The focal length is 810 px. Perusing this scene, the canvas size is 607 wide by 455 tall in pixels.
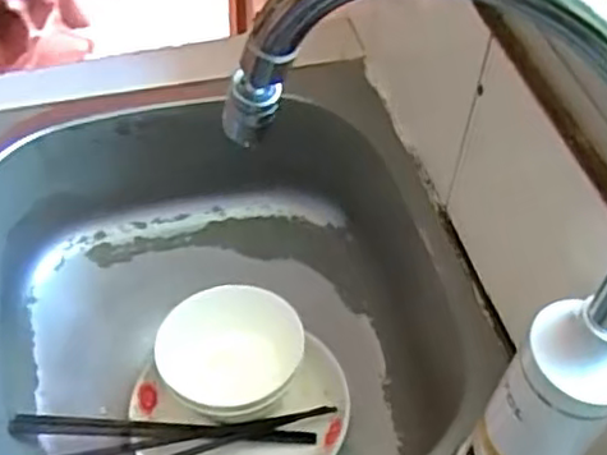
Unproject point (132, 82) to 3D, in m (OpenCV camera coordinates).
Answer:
(-0.154, -0.131, 0.738)

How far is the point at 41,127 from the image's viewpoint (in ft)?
2.31

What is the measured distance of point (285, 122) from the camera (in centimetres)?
77.0

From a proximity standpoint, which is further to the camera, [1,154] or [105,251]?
[105,251]

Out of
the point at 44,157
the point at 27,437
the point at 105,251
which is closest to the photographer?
the point at 27,437

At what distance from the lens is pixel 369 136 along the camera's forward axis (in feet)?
2.52

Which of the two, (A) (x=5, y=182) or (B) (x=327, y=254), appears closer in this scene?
(A) (x=5, y=182)

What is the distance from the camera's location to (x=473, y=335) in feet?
2.01

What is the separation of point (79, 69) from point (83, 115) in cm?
4.8

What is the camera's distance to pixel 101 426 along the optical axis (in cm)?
66.7

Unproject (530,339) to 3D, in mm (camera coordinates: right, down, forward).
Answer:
(113, 55, 399)

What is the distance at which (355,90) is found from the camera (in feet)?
2.50

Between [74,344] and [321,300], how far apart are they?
232mm

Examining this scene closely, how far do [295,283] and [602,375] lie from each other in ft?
1.46

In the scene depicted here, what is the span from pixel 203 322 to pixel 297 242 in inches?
6.37

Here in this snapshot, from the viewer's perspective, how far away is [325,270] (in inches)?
32.82

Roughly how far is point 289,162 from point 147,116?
143mm

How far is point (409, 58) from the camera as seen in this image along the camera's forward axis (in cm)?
78.9

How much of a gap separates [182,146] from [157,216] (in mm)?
81

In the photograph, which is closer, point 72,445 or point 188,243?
point 72,445

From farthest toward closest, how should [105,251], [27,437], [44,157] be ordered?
[105,251] > [44,157] > [27,437]

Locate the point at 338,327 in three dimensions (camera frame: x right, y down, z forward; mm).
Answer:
(33, 96, 779)

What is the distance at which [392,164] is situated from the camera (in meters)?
0.73
